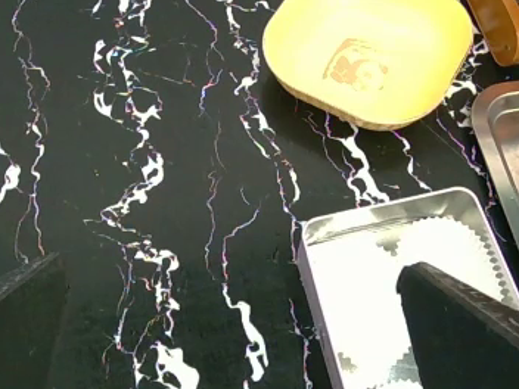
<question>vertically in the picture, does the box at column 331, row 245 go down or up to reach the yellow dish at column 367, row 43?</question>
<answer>Up</answer>
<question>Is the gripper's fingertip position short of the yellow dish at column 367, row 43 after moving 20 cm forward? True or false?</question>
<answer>True</answer>
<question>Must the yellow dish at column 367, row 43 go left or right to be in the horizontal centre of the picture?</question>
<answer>Left</answer>
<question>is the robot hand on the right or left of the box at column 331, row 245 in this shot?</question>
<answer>Left</answer>
